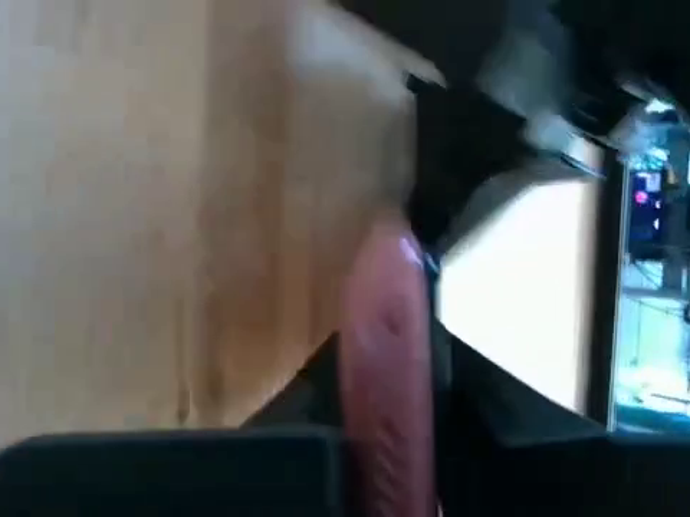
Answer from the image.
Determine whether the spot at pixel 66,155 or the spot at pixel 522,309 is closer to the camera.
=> The spot at pixel 66,155.
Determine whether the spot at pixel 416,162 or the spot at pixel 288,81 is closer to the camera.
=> The spot at pixel 288,81.
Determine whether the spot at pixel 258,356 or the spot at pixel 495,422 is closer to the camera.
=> The spot at pixel 495,422.
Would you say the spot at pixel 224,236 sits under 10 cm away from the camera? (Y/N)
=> N
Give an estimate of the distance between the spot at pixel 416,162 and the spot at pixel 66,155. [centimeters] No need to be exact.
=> About 12 cm apart.
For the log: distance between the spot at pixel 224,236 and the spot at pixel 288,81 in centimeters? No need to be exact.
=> I'd say 5 cm.
